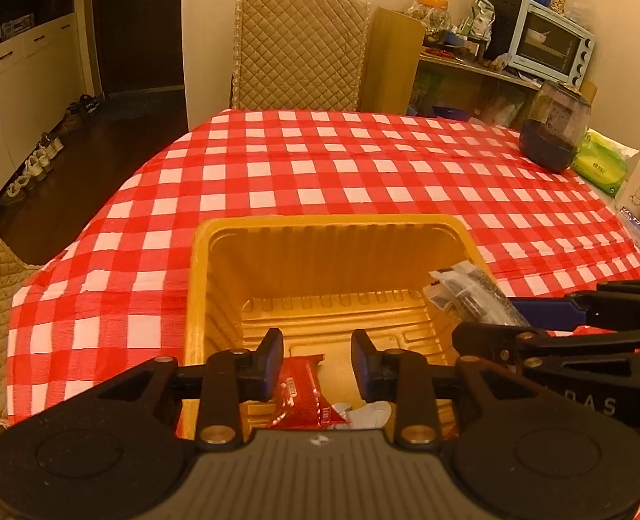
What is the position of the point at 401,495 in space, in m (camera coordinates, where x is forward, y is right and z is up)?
(0.045, 0.013, -0.038)

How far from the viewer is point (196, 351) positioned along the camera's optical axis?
173 mm

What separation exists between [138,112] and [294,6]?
6.198 feet

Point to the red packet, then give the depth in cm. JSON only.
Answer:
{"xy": [302, 392], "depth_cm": 19.9}

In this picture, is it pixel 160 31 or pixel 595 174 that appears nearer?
pixel 595 174

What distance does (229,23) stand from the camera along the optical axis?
1.00 metres

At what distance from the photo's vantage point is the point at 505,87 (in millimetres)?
1114

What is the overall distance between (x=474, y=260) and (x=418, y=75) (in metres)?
1.28

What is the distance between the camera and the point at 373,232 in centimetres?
26.1

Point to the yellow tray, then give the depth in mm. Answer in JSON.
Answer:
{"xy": [328, 224], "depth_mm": 251}

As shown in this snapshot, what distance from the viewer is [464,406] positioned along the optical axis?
0.08 meters

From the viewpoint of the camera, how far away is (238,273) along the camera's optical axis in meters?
0.25

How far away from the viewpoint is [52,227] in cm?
129.8

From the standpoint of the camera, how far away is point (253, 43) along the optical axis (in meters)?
0.89

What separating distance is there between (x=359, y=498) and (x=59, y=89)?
9.456 feet

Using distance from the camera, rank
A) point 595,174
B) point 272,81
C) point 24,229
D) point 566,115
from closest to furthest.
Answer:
1. point 566,115
2. point 595,174
3. point 272,81
4. point 24,229

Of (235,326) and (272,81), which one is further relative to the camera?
(272,81)

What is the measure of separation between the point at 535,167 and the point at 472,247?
42.2cm

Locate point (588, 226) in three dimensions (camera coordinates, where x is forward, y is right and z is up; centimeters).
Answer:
(42.6, 43.5, 5.1)
